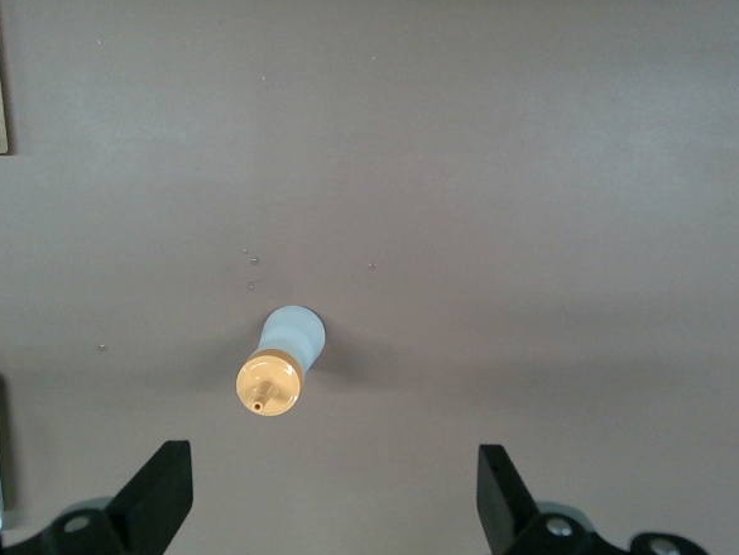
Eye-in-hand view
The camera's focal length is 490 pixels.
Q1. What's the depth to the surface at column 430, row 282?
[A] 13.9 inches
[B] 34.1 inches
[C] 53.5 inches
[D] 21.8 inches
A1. D

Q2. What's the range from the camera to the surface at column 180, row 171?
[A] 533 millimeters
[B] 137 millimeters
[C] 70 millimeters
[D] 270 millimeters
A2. A

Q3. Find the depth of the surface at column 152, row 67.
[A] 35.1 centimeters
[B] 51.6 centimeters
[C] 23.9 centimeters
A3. B

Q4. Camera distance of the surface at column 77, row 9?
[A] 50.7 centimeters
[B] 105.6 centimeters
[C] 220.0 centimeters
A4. A

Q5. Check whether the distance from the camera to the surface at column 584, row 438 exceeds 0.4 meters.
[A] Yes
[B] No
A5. A

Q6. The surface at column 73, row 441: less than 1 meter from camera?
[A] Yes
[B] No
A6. A

